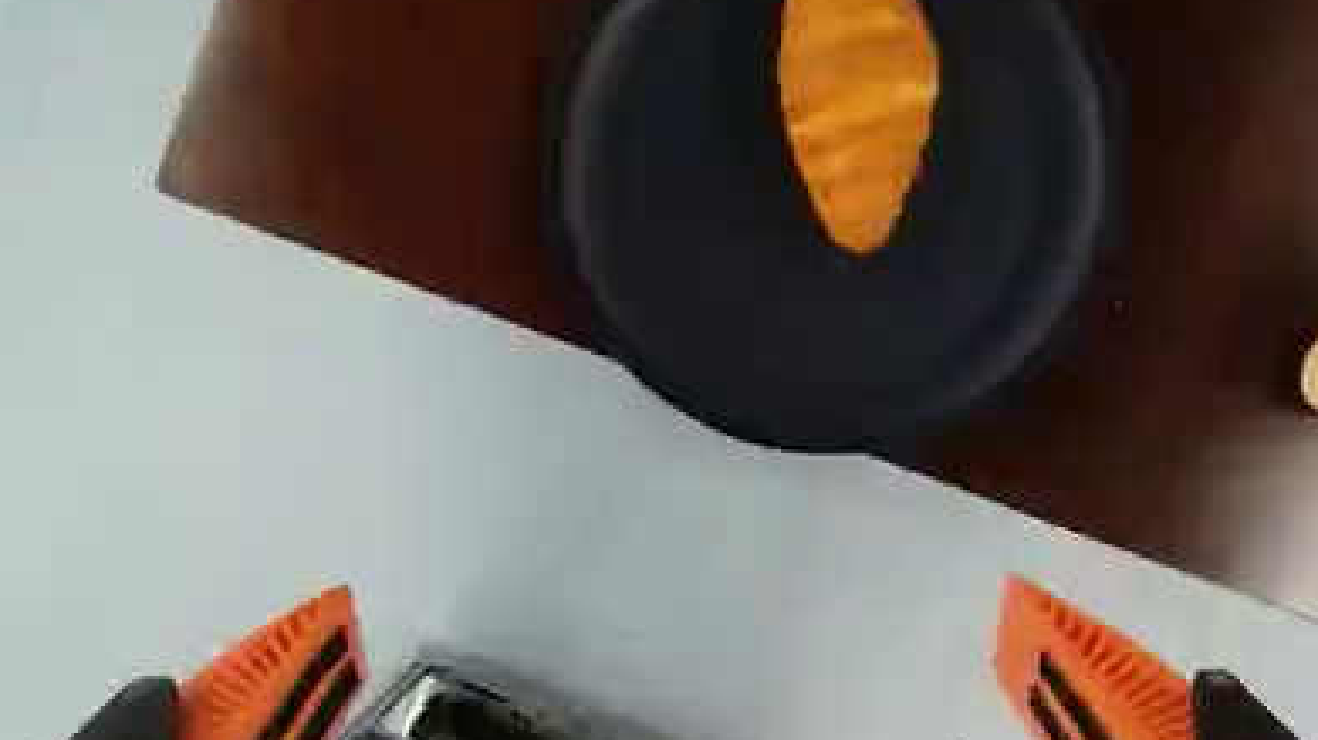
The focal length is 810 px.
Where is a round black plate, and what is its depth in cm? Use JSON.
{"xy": [677, 190], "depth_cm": 36.7}
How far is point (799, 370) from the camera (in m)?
0.369
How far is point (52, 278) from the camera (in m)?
1.083
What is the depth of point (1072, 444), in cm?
37.9
